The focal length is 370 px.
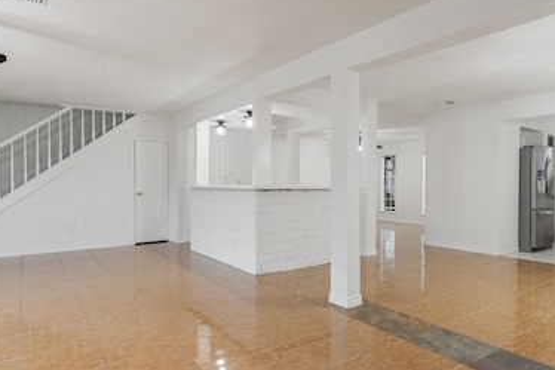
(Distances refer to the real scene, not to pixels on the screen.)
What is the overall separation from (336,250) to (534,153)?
16.5 ft

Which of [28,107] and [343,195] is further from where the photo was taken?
[28,107]

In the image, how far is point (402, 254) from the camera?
20.8 feet

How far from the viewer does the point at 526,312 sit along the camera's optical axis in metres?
3.42

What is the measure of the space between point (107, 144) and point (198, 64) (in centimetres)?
382

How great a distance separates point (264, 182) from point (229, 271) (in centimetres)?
138

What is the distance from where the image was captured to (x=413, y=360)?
257 cm

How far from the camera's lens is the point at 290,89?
454cm

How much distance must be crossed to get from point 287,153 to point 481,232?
17.4 feet

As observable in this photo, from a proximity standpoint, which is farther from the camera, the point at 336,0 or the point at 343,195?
the point at 343,195

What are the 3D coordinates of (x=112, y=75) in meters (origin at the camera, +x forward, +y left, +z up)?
(5.17, 2.21, 1.49)

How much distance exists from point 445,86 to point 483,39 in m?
1.90

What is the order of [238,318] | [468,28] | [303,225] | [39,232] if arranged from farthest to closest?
1. [39,232]
2. [303,225]
3. [238,318]
4. [468,28]

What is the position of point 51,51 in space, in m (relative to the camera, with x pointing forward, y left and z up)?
(4.27, 2.48, 1.48)

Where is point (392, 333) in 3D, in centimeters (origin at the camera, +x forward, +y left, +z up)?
(303, -98, -125)

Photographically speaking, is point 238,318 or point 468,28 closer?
point 468,28

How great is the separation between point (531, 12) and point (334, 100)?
183cm

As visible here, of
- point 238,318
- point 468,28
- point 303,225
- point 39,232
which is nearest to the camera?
point 468,28

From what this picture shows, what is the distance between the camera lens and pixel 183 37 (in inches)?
149

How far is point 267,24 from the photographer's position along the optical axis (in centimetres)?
339

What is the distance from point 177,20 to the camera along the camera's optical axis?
3377mm

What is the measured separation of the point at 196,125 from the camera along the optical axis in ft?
25.0

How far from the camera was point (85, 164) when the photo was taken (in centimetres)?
733
